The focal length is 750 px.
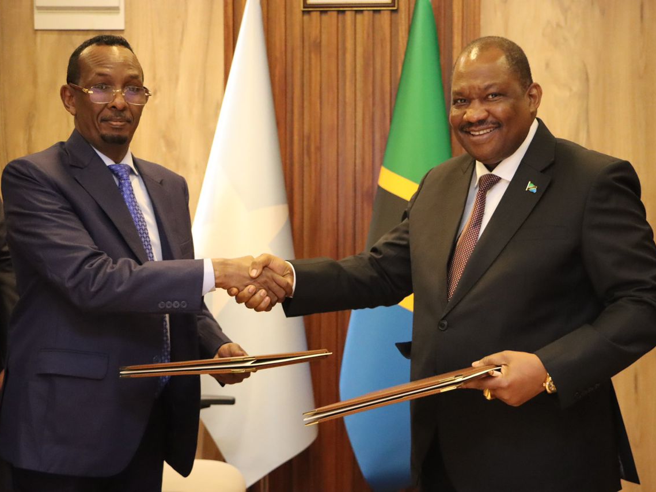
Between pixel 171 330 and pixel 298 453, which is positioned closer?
pixel 171 330

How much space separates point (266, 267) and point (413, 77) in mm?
1381

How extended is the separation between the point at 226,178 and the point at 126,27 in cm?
97

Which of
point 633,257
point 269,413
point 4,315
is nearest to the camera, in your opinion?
point 633,257

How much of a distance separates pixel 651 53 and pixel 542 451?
2.32m

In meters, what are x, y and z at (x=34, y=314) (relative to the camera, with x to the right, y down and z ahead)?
(-0.80, 0.19, 2.05)

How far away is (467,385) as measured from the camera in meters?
1.65

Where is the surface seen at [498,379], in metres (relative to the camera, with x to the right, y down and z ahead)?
(0.38, 0.30, 1.67)

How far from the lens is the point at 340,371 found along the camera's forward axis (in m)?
3.63

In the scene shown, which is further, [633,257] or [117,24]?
[117,24]

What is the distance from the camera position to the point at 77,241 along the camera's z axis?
2020 mm

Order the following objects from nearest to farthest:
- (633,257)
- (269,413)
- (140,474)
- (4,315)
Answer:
(633,257), (140,474), (4,315), (269,413)

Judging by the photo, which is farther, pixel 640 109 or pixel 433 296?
pixel 640 109

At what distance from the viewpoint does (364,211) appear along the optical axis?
3636 mm

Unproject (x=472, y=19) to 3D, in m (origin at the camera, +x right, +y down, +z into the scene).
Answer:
(0.67, -1.05, 3.47)

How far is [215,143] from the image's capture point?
3.33 meters

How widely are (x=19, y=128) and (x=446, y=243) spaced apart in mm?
2512

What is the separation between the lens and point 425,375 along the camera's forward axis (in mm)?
1951

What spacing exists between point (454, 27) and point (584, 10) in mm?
604

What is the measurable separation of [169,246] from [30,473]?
2.35ft

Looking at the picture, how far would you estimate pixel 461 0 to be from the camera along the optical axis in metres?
3.48

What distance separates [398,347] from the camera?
211 cm

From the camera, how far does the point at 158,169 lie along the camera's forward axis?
241 centimetres
